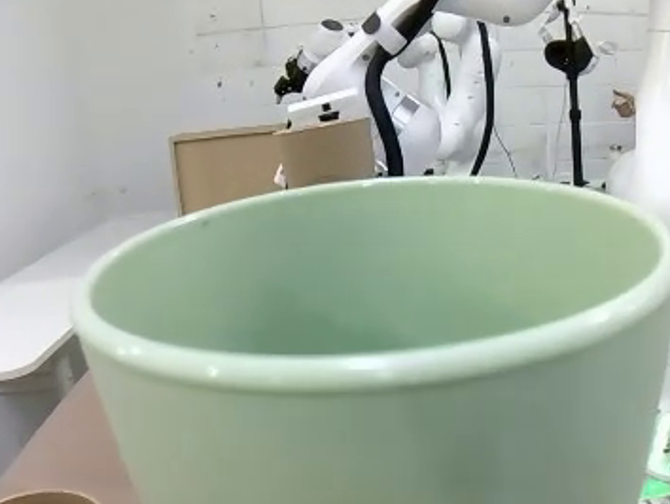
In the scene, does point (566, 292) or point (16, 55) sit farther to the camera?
point (16, 55)

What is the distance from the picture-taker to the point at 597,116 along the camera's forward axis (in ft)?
10.249

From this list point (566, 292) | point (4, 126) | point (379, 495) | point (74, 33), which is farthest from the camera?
point (74, 33)

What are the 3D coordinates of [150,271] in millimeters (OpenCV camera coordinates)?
(-29, 3, 104)

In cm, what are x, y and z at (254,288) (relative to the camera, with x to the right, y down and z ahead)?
(-1.4, 0.6, 12.1)

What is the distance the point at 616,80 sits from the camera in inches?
122.83

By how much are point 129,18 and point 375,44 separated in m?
2.848

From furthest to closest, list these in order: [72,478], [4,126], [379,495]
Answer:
[4,126] > [72,478] > [379,495]

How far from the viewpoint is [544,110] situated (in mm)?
2933

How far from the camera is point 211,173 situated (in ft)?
7.351

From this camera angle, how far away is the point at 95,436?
739mm

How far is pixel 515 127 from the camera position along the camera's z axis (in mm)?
2938

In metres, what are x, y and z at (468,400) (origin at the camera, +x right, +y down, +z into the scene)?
(0.012, 0.013, 0.059)

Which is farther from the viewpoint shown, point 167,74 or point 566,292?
point 167,74

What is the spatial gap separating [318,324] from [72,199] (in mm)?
3143

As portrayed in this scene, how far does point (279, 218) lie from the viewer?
4.83 inches

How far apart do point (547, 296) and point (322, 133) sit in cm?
46.8

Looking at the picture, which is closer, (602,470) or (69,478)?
(602,470)

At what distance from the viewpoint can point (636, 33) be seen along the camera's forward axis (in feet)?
10.141

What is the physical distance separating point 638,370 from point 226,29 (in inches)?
135.96

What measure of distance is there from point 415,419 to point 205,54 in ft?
11.348

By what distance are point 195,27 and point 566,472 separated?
3.478 m

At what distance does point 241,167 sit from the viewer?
7.299ft
